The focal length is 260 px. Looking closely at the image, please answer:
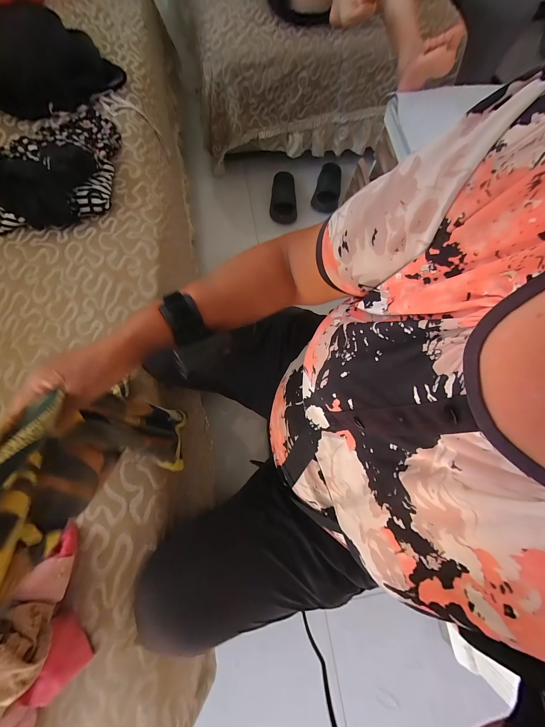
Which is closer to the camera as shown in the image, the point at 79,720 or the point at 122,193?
the point at 79,720

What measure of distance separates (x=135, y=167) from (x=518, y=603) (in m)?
0.87

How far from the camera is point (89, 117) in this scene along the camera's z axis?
58.1cm

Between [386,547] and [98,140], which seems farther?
[98,140]

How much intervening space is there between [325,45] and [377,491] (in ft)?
3.38

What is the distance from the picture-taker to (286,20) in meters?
0.61

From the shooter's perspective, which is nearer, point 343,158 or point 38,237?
point 38,237

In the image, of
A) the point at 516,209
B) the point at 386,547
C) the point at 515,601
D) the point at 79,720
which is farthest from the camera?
the point at 79,720

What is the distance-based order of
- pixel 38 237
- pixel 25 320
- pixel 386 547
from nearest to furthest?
pixel 386 547
pixel 25 320
pixel 38 237

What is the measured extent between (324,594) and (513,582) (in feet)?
0.92

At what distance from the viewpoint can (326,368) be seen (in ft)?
0.94

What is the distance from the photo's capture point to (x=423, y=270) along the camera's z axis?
20.3 cm

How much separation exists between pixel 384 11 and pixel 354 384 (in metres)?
0.91

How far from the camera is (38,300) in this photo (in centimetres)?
47.8

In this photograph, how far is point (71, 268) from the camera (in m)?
0.50

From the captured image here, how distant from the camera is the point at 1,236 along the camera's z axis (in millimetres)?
516

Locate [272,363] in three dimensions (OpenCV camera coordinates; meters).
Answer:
(0.000, -0.002, 0.469)

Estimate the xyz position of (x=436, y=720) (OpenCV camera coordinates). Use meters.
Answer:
(0.418, 0.906, 0.724)

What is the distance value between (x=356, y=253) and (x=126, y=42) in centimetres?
99.9

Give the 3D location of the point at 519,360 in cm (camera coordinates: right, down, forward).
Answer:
(14.3, -0.2, 15.5)

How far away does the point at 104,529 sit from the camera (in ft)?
1.32

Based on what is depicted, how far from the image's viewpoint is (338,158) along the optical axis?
941mm

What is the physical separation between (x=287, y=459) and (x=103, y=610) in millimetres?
342
